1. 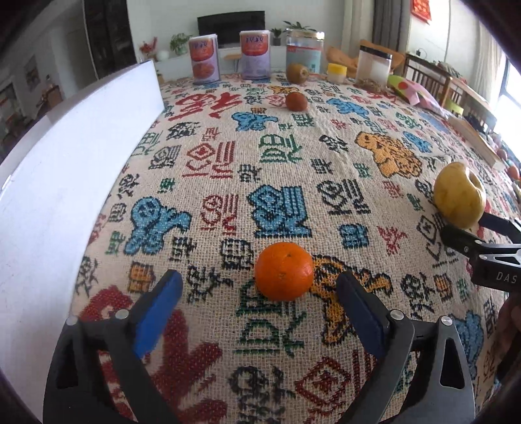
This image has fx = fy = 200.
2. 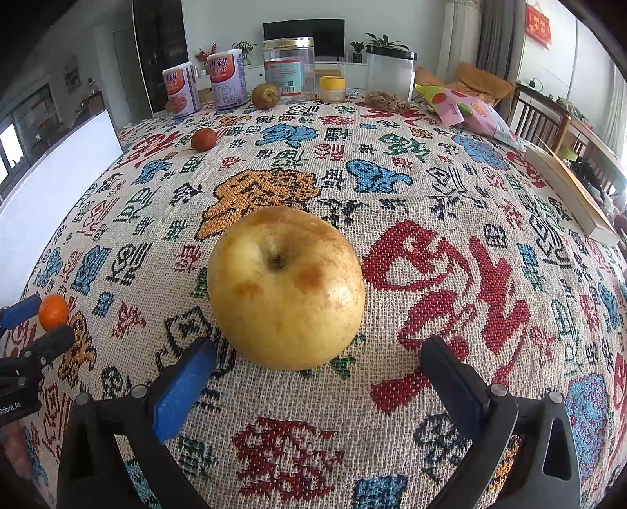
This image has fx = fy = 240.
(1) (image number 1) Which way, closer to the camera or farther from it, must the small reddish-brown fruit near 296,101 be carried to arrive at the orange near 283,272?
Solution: closer
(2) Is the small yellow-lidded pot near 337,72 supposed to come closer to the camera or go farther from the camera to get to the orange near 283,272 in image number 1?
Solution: closer
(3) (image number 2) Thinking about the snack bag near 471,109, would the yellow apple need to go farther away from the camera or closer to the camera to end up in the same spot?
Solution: farther
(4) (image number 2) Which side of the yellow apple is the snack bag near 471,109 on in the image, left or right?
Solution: right
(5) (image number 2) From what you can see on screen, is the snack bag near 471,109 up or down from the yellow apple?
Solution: up
